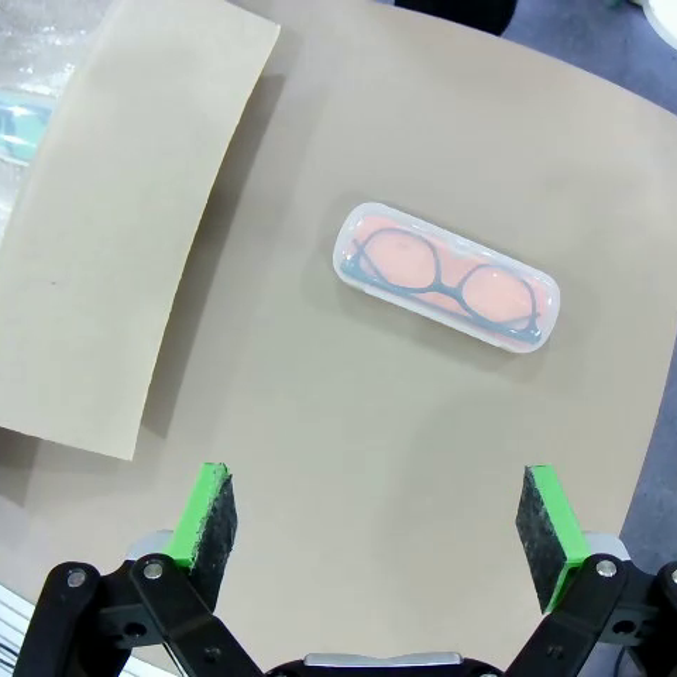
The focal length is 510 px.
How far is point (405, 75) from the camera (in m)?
0.38
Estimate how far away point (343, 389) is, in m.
0.36
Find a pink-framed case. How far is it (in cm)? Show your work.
Pixel: (447, 295)
Edges: (339, 233), (554, 323)
Span in pixels = sqrt((554 - 339)**2 + (323 - 233)**2) = 233 px
Real span ~ 16.7 cm
Distance = focal length * real span / span in pixels = 510 * 16.7 / 233 = 36.6 cm
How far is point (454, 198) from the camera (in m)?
0.37
